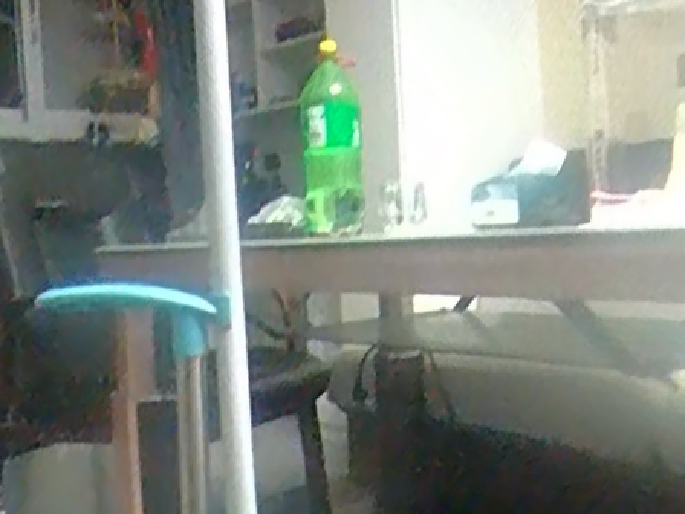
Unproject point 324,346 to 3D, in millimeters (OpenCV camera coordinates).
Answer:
(-42, 215, 2198)

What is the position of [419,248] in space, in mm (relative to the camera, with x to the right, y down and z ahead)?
(85, -9, 1001)

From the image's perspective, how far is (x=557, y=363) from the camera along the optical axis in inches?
62.93

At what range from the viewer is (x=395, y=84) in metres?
2.39

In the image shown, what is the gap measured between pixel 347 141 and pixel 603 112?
622mm

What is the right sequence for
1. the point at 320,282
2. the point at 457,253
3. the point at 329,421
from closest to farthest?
the point at 457,253, the point at 320,282, the point at 329,421

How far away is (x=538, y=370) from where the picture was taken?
1.65 meters

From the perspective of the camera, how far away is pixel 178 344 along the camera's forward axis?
0.58 m

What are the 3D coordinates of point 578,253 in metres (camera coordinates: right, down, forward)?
(0.211, -0.003, 0.807)

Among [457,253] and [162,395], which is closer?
[162,395]

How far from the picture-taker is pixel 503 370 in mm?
1758

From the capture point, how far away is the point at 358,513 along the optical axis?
7.478ft

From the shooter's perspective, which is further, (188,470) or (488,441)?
(488,441)

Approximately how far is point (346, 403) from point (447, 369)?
383 millimetres

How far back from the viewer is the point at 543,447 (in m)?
1.78

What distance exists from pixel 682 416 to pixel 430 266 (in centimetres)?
72.4

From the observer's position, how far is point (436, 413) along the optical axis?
6.566ft

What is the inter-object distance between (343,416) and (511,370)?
2.042 ft

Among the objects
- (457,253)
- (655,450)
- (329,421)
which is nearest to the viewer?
(457,253)

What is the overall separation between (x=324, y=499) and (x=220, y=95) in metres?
1.92

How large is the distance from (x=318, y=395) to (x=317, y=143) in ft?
3.16

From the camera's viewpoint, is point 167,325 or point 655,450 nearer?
point 167,325

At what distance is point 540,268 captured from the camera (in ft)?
2.81
